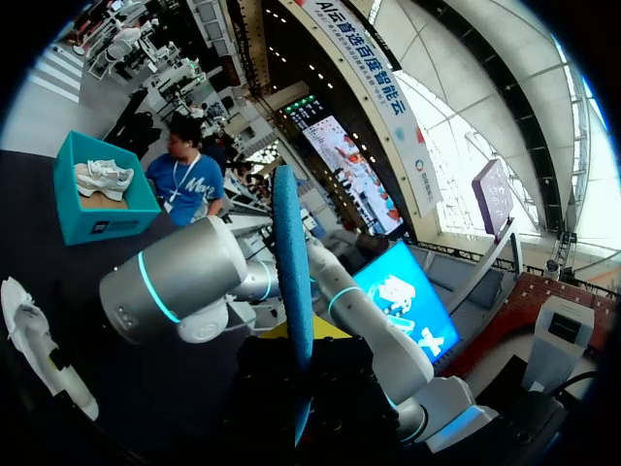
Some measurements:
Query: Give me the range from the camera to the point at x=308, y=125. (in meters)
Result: ~6.366 m
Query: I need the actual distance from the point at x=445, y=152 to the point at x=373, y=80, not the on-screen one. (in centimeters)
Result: ~303.5 cm
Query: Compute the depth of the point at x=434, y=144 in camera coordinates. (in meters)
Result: ~4.813 m
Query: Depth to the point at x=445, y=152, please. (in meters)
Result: ~4.548 m
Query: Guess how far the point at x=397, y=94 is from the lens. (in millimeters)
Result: ~4736 mm
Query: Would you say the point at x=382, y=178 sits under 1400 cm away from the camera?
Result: Yes
